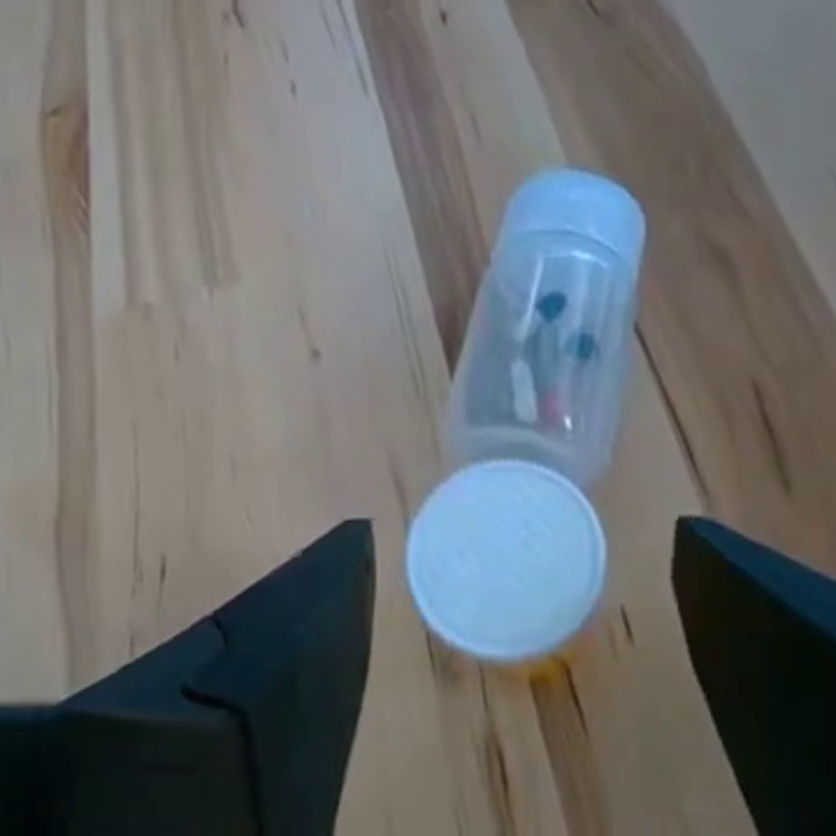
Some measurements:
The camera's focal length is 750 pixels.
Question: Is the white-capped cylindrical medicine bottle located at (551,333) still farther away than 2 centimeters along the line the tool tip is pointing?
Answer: Yep.

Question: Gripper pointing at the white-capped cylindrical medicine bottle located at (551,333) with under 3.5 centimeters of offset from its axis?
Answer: Yep.

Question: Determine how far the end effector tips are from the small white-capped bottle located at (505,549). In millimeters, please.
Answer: 14 millimeters.

